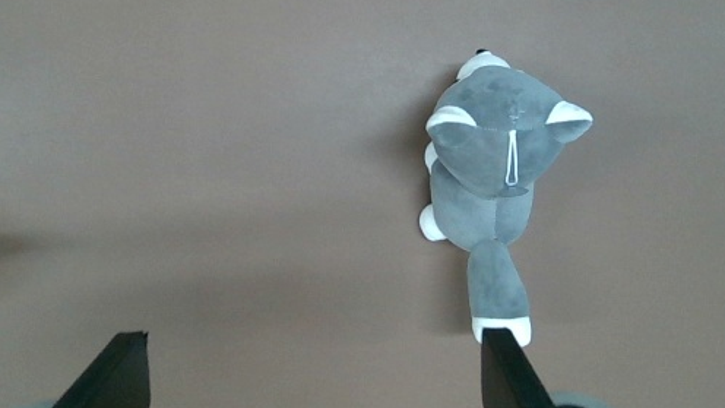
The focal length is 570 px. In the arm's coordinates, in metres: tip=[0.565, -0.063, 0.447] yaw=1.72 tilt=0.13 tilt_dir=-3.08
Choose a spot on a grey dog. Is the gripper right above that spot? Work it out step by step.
Grey dog: at (496, 174)
Spot straight below the gripper: (335, 192)
Gap right in the image ≈ 0.140 m
Gap up in the image ≈ 0.028 m
Image right, in the arm's axes = (cos(yaw), sin(yaw)) = (cos(1.72), sin(1.72)) = (-0.149, 0.989)
Image up, in the arm's axes = (-sin(yaw), cos(yaw)) = (-0.989, -0.149)
Move = gap right · image right + gap up · image up = 0.140 · (-0.149, 0.989) + 0.028 · (-0.989, -0.149) = (-0.049, 0.134) m
Goal = tip + move = (0.565, -0.063) + (-0.049, 0.134) = (0.516, 0.071) m
Distance to move = √((-0.049)² + 0.134²) = 0.143 m
Lined up (within 0.02 m)? 0.143 ≥ 0.02, so no
